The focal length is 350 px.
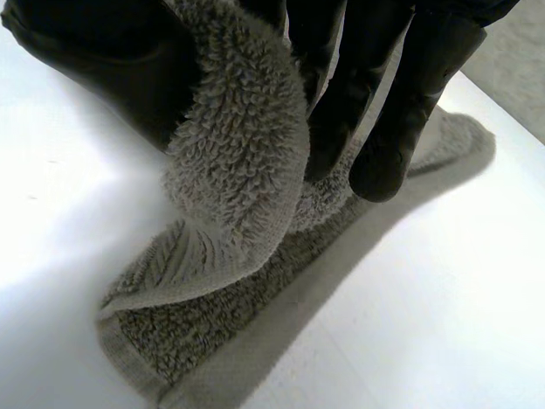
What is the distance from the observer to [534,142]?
50.0cm

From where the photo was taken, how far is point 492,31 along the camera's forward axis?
20.37 inches

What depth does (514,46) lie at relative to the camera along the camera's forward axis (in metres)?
0.504

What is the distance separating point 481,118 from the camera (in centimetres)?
46.7

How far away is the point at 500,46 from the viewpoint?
51.6 centimetres

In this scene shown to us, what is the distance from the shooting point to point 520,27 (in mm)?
494

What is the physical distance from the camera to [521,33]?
1.626 feet
